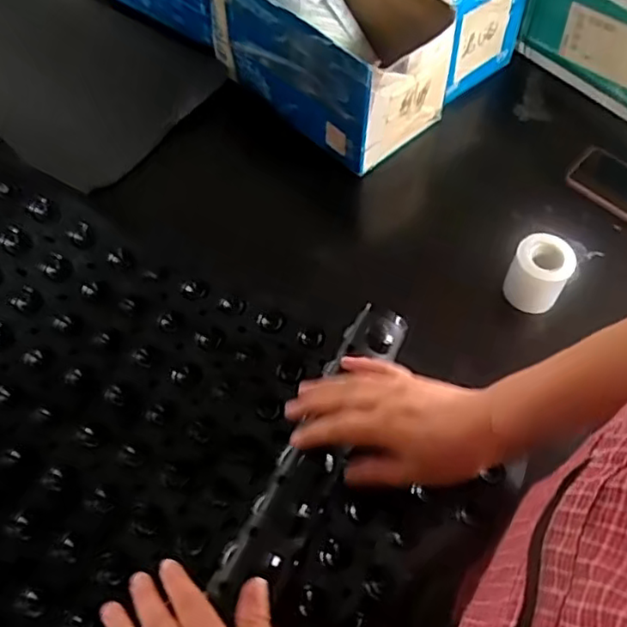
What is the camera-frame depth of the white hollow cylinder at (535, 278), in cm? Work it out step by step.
Opposite edges: (558, 236), (520, 312)
Actual size parallel to the image plane ≈ 9.2 cm
Size in pixels = √((558 - 520)² + (312 - 236)²) = 85 px
Focal length ≈ 620 px
Distance from the camera = focal length × actual size / size in pixels = 620 × 9.2 / 85 = 67.1 cm
